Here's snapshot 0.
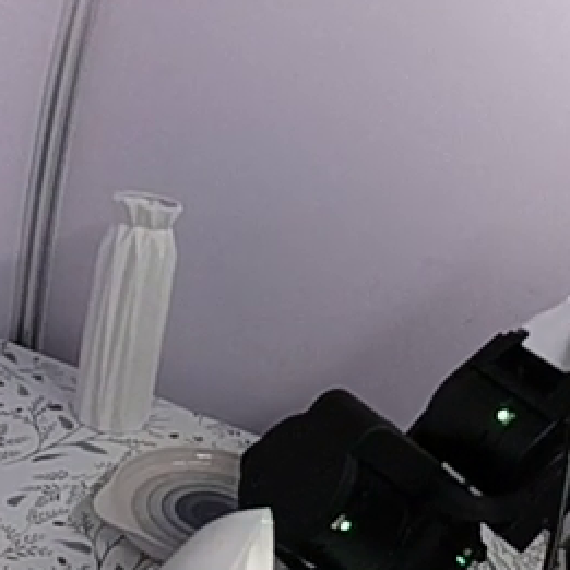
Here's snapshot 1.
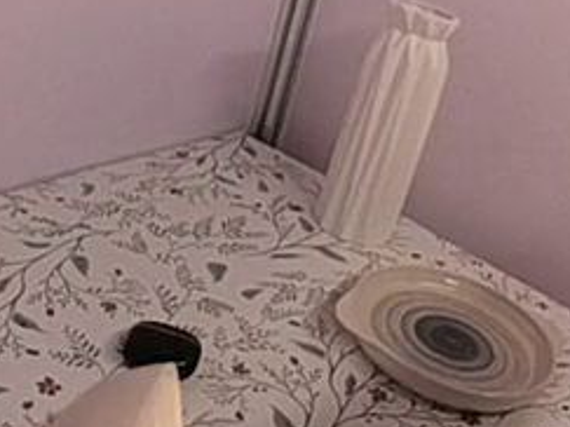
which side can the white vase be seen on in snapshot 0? Left
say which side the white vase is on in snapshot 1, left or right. Right
